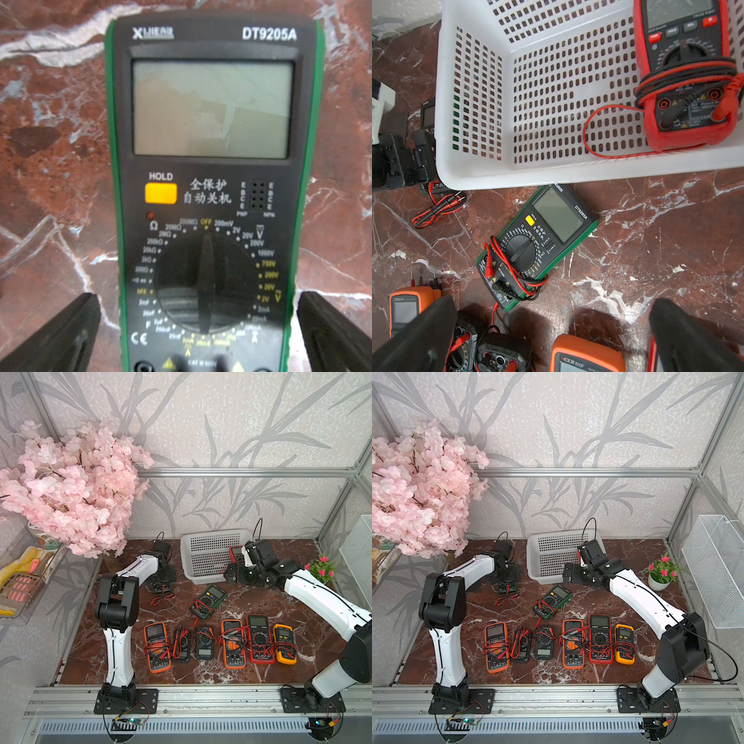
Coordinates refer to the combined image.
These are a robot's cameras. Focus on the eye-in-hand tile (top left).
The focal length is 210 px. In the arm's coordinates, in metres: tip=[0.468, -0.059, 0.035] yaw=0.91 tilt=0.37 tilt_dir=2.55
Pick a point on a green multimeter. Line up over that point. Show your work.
Green multimeter: pixel (211, 193)
Going straight down, the gripper lands at: (198, 303)
Error right in the image: about 0.006 m
Error up in the image: about 0.048 m
Image right, in the arm's axes = (cos(yaw), sin(yaw)) = (cos(0.91), sin(0.91)) = (0.614, 0.790)
Image up, in the arm's axes = (-sin(yaw), cos(yaw)) = (-0.790, 0.614)
Move = error right * image right + error up * image up = 0.006 * (0.614, 0.790) + 0.048 * (-0.790, 0.614) = (-0.034, 0.034) m
New position = tip + move = (0.468, -0.059) + (-0.034, 0.034) = (0.434, -0.025) m
Distance to move = sqrt((-0.034)^2 + 0.034^2) = 0.048 m
Lined up to begin with (within 0.02 m)? 0.048 >= 0.02, so no
